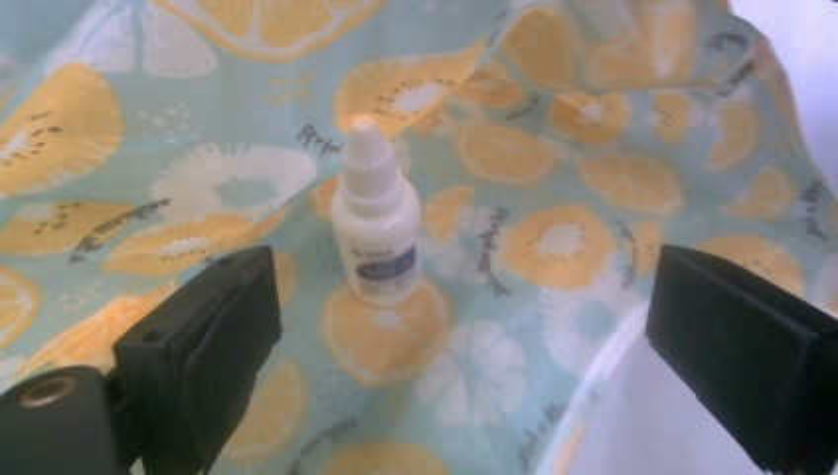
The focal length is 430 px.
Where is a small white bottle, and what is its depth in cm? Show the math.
Pixel: (376, 212)
Edges: (331, 210), (419, 210)
Size in the image = 419 - 331 = 88 px
Actual size ≈ 3.0 cm
Depth = focal length · actual size / size in the image = 430 · 3.0 / 88 = 14.7 cm
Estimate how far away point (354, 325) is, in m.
0.169
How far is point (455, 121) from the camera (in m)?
0.219
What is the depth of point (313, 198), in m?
0.210
